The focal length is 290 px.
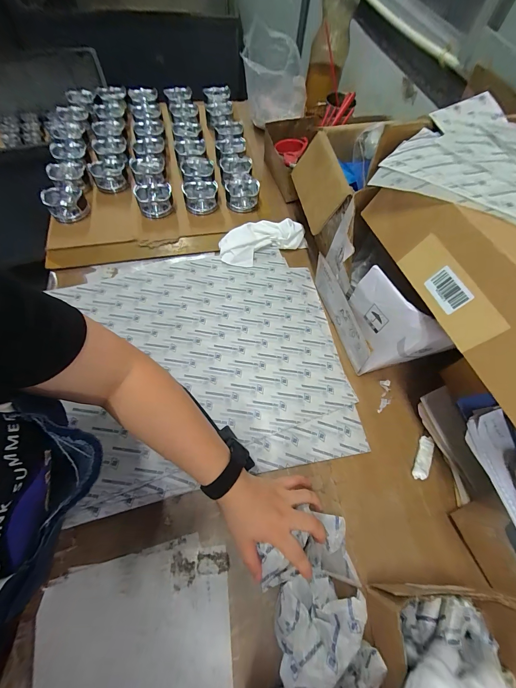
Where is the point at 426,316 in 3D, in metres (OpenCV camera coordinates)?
(0.212, -0.035, 0.360)

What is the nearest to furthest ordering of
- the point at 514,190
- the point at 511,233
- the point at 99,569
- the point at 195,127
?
the point at 511,233 → the point at 514,190 → the point at 99,569 → the point at 195,127

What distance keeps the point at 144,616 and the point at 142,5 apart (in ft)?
9.691

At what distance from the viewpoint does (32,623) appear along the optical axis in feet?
1.167

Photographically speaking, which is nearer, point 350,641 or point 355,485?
point 350,641

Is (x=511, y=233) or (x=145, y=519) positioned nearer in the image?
(x=511, y=233)

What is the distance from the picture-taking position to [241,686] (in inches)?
13.52

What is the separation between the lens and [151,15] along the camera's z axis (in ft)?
5.989

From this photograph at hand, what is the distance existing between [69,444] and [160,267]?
0.427 metres

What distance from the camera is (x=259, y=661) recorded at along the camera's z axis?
1.155 feet

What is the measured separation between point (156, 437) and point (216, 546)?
7.81 inches

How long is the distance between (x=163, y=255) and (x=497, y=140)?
23.90 inches

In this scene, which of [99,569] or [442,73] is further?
[442,73]

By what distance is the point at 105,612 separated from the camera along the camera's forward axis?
1.189 ft

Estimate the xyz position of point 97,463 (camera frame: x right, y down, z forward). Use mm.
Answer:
(-162, 120, 288)

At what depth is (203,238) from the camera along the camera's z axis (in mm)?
667

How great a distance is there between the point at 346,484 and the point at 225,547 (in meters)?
0.203

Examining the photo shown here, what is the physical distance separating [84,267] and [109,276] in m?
0.062

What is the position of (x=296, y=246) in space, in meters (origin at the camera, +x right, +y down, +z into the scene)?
(0.089, -0.228, 0.663)

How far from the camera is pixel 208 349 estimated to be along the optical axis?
1.761ft

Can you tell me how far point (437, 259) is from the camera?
1.094 ft

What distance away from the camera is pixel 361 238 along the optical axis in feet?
1.767

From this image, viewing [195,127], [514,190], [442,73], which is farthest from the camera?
[195,127]
